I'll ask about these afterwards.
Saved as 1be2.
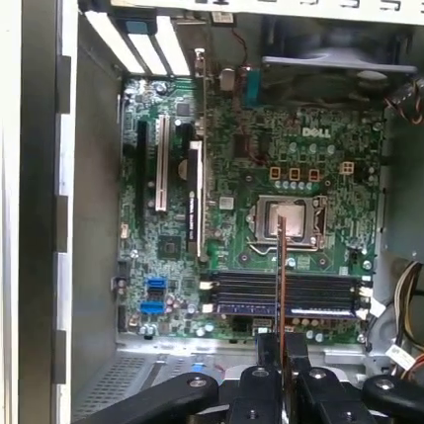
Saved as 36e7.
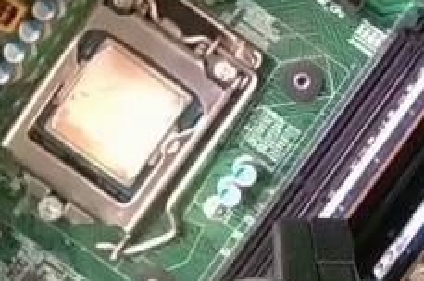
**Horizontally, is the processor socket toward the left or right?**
left

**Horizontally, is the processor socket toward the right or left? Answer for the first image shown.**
right

